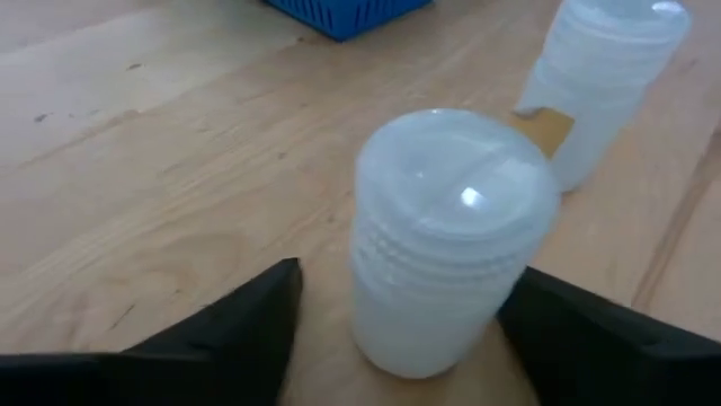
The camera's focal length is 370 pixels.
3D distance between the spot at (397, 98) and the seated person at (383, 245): Seated person not visible.
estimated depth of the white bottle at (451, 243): 2.2 inches.
